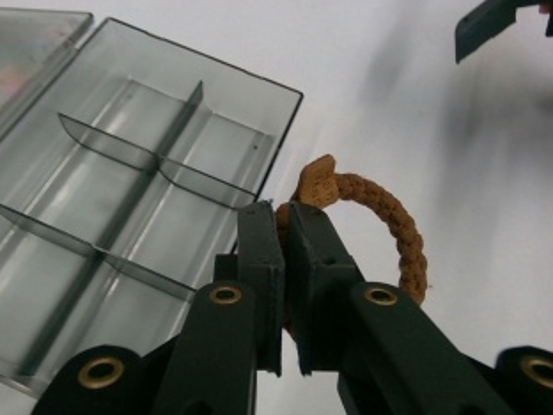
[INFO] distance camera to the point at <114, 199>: 8.2 inches
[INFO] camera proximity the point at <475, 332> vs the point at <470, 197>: the point at <475, 332>
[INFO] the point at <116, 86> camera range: 9.5 inches
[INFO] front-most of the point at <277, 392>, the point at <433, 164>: the point at <277, 392>
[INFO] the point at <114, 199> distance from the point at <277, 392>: 5.2 inches
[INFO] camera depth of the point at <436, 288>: 8.9 inches
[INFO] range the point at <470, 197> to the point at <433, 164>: 1.3 inches
